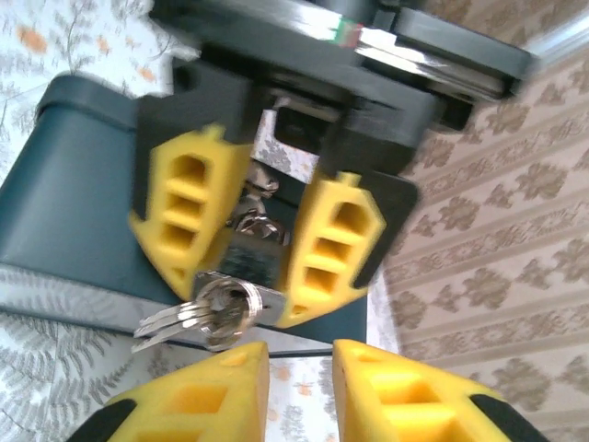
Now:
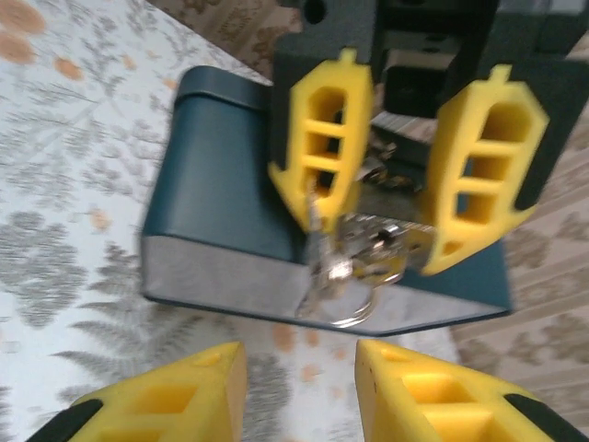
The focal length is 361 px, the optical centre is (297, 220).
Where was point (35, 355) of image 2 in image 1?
out of view
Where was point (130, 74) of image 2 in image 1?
[102, 56]
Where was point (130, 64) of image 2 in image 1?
[104, 47]
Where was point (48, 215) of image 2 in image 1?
out of view
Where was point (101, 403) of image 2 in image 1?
on the gripper
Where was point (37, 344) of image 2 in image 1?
out of view
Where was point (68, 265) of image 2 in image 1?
out of view
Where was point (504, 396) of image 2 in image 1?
on the gripper
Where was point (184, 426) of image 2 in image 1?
on the gripper
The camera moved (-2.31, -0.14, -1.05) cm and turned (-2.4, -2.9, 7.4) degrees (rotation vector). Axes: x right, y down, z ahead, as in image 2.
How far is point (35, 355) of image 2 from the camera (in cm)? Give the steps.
Match in image 1: out of view, so can't triangulate
Estimated depth ≈ 20.1 cm
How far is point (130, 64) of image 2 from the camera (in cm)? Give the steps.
Match in image 1: (104, 47)
Lens distortion: small
Corrected for the turn = (104, 47) rotated by (2.4, 2.9, -7.4) degrees = (102, 58)
Disparity in x = 102 − 130 = -28 px
Pixels from centre = 102 − 297 = -195 px
Depth = (focal length × move right − pixels from centre × move ahead) ÷ disparity = (361 × (-2.31) − (-195) × (-1.05)) ÷ (-28) = (-833.91 − 204.75) ÷ (-28) = -1038.66 ÷ (-28) = 37.1 cm
